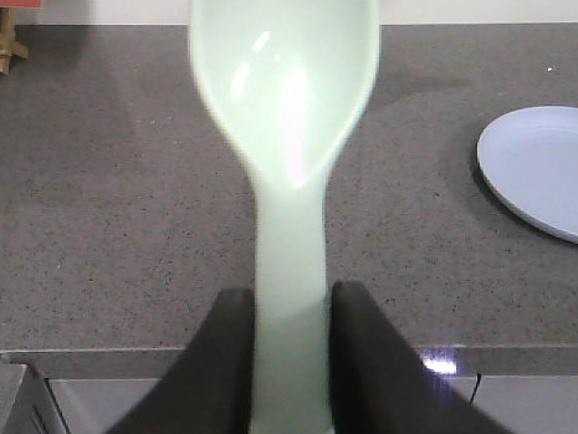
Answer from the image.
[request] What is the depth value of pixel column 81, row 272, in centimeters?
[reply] 58.6 centimeters
